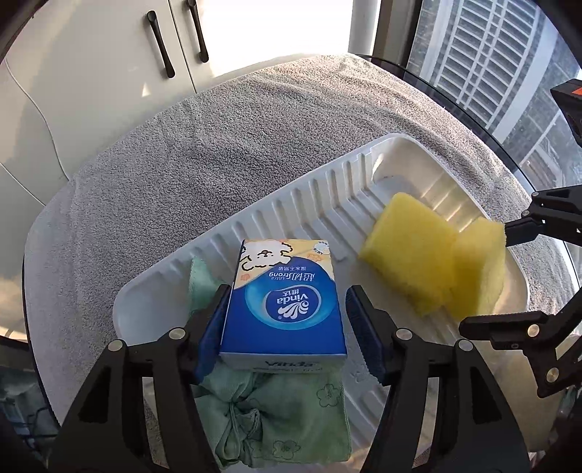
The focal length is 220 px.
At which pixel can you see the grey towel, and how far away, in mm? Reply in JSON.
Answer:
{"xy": [218, 138], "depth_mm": 207}

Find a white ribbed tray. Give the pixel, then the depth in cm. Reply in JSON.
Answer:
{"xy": [327, 181], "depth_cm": 15.3}

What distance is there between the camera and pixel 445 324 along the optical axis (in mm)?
126

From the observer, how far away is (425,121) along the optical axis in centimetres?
22.3

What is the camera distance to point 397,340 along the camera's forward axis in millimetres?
70

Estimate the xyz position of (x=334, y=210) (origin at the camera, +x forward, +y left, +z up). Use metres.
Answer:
(0.169, -0.035, 0.017)

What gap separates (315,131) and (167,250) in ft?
0.58

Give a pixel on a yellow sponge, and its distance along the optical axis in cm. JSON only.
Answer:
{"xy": [477, 269], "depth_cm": 9.5}

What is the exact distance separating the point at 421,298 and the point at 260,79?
0.31 m

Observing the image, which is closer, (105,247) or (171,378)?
(171,378)

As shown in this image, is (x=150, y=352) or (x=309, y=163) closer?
(x=150, y=352)

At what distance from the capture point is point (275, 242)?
129mm

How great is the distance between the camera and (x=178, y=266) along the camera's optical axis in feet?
0.42

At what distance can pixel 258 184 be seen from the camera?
18.2 centimetres

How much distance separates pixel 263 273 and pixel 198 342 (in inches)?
1.94

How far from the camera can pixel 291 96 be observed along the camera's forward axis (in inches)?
9.43

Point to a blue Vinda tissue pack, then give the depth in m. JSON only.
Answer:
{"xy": [284, 298], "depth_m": 0.099}

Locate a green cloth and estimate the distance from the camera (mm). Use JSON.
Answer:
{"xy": [276, 418], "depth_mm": 80}

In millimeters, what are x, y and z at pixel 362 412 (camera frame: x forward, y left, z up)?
(106, -48, -117)

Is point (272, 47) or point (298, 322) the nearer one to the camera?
point (298, 322)

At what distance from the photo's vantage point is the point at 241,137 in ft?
0.68

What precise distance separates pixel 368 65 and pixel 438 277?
367 millimetres
